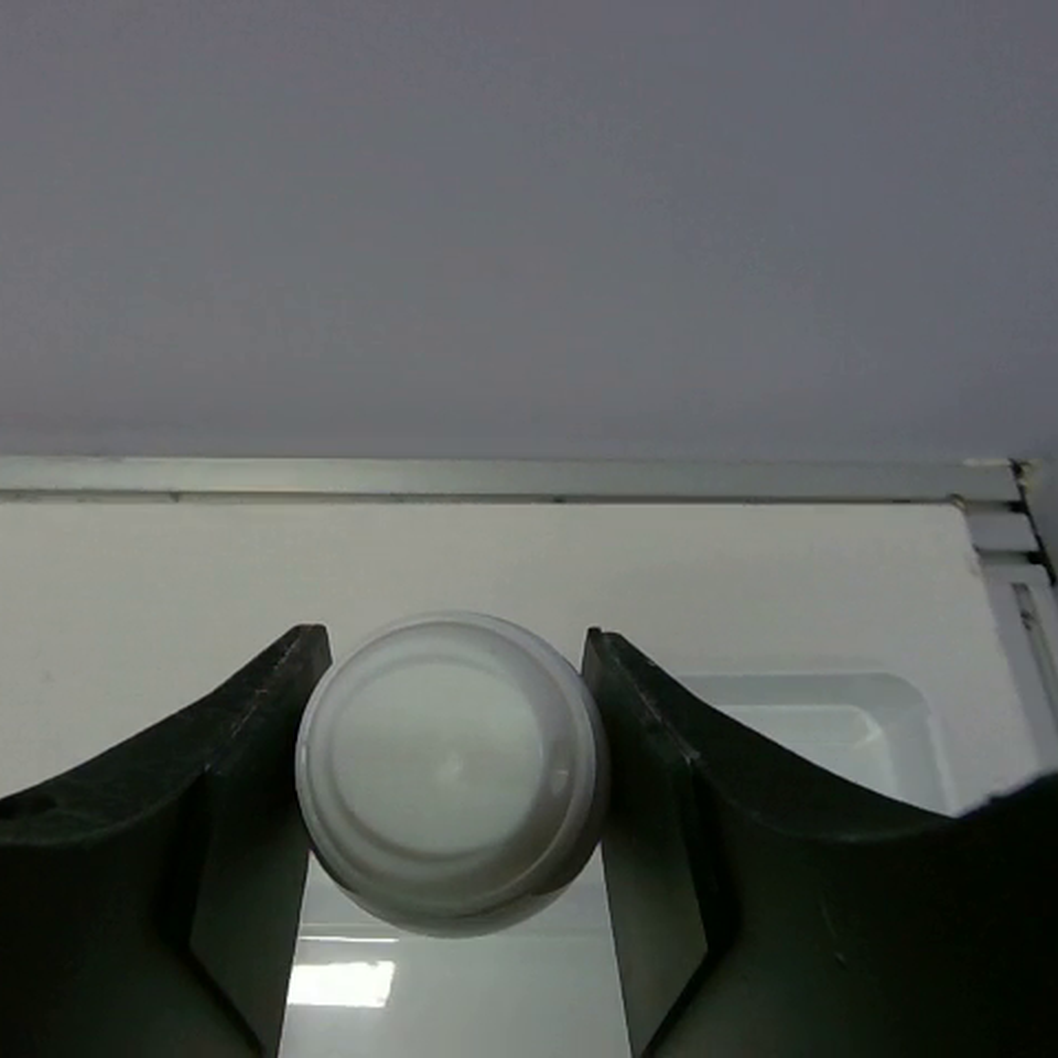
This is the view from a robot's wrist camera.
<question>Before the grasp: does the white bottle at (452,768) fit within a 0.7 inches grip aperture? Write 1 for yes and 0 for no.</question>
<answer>0</answer>
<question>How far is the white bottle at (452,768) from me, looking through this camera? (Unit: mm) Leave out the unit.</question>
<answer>96</answer>
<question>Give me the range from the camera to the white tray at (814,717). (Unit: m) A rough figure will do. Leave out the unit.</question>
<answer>0.38</answer>
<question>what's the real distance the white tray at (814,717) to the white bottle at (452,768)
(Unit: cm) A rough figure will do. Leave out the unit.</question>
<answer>33</answer>
